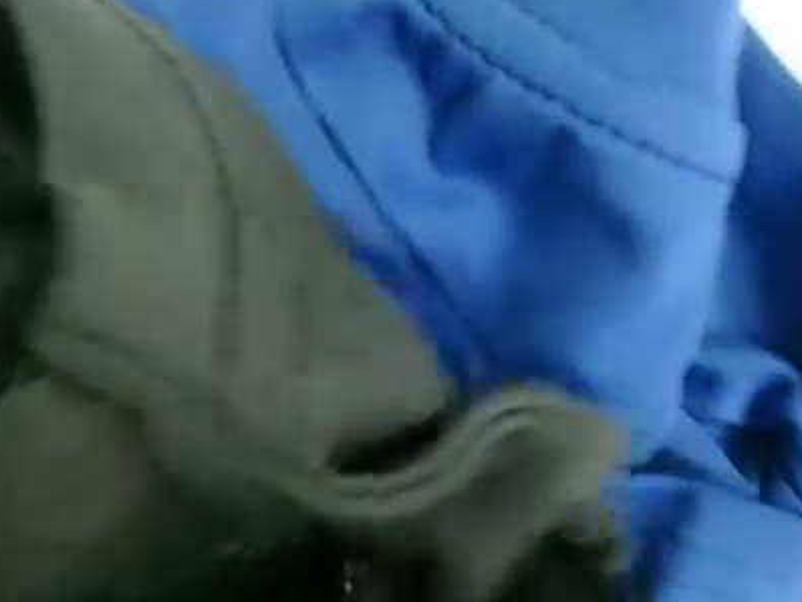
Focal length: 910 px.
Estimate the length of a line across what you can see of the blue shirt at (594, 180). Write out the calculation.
Physical size ≈ 6.7 cm
Edges: (429, 327), (756, 37)
Size in the image = √((756 - 429)² + (327 - 37)²) = 437 px
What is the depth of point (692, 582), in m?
0.15
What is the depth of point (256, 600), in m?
0.11
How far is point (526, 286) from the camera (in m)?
0.13
